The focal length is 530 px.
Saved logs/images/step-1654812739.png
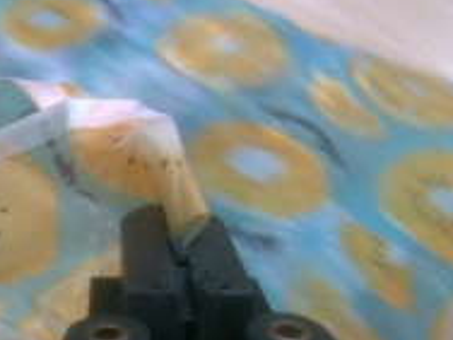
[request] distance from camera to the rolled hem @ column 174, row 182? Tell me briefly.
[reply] 115 mm from the camera.
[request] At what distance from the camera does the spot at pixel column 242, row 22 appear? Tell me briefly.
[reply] Somewhere near 237 mm.
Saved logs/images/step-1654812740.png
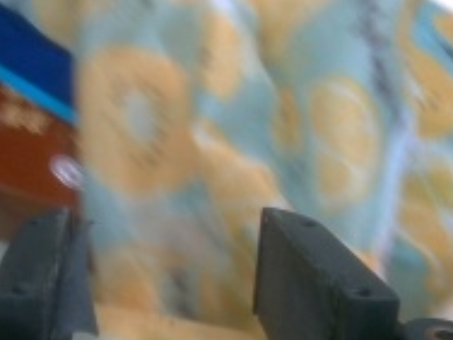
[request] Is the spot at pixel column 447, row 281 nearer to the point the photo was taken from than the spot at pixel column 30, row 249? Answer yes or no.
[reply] no
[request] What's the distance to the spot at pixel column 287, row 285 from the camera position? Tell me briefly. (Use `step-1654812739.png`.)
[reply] Estimated at 146 mm.
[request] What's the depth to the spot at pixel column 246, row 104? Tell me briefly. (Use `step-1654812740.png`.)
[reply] 147 mm.
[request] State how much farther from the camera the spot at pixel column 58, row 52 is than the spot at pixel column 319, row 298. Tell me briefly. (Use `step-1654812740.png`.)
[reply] Just about 113 mm.
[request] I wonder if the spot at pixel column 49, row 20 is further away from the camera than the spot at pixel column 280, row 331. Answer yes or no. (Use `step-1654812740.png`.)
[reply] yes
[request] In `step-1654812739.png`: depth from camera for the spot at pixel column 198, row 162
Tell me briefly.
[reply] Roughly 175 mm from the viewpoint.
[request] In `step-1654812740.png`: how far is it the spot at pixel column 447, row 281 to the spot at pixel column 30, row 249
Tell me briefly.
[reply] Straight line: 179 mm.
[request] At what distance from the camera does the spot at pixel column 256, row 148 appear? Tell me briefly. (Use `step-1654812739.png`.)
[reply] I'd say 184 mm.
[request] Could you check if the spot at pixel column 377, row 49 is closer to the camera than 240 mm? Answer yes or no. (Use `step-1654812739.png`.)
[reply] no
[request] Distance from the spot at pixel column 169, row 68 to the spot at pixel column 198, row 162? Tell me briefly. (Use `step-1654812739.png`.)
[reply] roughly 53 mm
